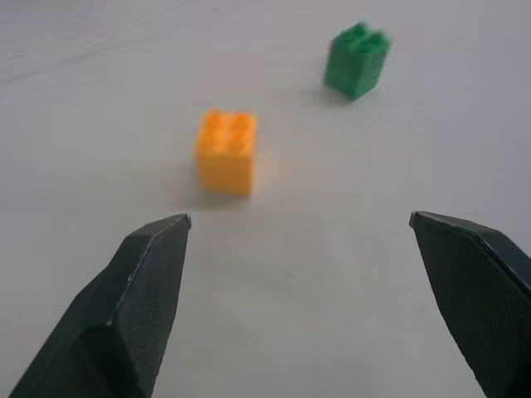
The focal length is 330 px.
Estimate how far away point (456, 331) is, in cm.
7.6
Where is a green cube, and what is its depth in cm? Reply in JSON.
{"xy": [357, 60], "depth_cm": 20.9}
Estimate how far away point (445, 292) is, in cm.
8.1
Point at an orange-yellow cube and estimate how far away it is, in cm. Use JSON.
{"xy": [226, 151], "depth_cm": 16.0}
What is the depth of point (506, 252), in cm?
6.6
